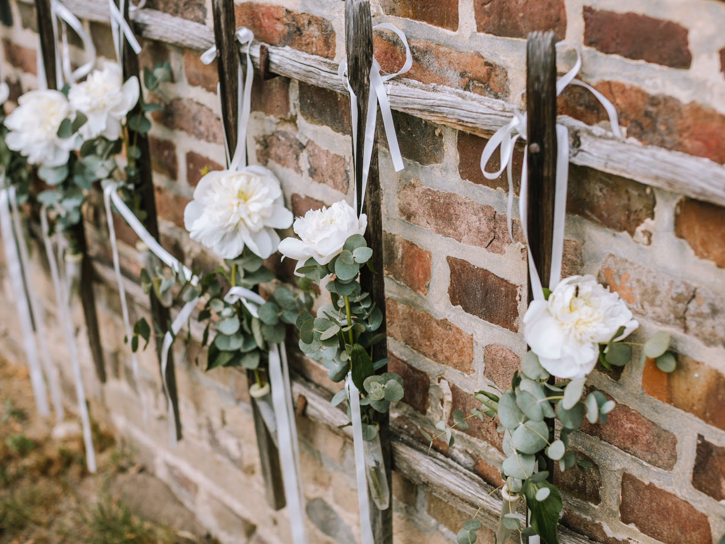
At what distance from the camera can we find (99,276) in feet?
6.95

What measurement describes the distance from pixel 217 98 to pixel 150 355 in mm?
931

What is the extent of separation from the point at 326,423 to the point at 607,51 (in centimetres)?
93

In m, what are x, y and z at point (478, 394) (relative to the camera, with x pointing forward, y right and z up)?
(1.12, 0.18, -0.19)

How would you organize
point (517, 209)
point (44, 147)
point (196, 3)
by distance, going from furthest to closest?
1. point (44, 147)
2. point (196, 3)
3. point (517, 209)

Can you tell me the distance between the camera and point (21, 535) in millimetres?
2178

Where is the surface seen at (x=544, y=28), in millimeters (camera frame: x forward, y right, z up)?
(886, 225, 302)

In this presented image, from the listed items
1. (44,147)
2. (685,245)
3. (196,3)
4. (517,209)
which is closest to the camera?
(685,245)

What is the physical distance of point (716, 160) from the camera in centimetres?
77

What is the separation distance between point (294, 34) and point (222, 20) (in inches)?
5.7

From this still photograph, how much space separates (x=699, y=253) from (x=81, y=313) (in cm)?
203

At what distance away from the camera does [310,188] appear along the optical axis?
52.7 inches

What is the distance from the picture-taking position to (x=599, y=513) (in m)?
1.06

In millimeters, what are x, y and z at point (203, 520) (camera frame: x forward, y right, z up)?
(2131, -469, -733)

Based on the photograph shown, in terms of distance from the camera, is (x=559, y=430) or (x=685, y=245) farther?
(x=559, y=430)

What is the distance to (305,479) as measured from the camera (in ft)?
5.57

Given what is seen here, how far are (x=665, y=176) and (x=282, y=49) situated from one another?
70 centimetres

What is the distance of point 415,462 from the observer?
1.29m

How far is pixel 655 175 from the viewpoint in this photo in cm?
80

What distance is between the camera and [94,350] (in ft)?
7.36

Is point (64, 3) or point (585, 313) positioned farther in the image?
point (64, 3)

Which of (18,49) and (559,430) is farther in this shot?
(18,49)

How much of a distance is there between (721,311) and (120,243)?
5.25 feet
